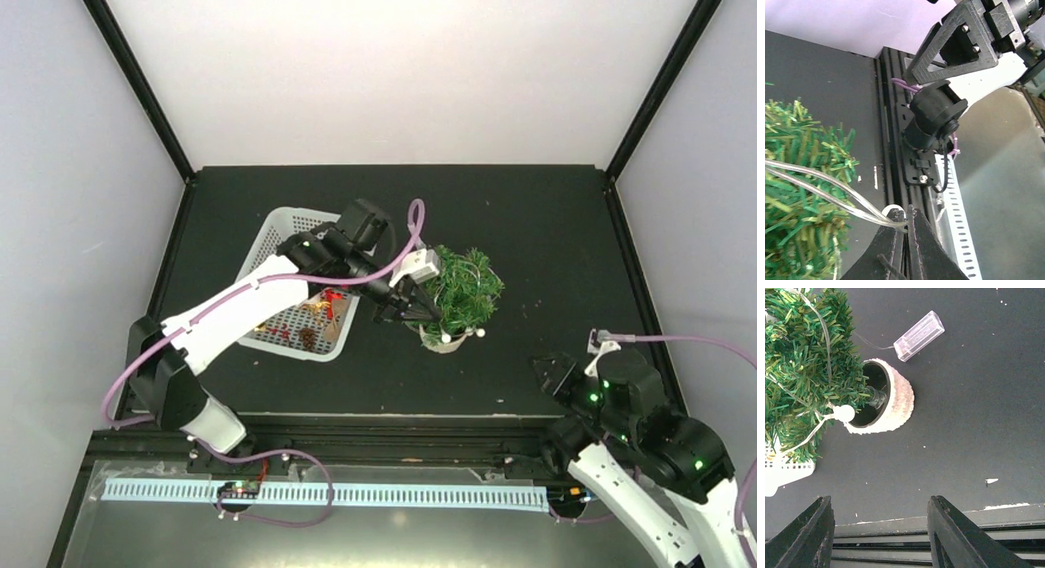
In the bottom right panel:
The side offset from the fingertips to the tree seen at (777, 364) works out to 7.7cm left.
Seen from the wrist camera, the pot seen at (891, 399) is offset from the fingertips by 1.5cm right.
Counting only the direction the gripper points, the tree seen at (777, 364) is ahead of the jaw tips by 10.2cm.
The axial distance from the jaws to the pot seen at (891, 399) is 20.5cm.
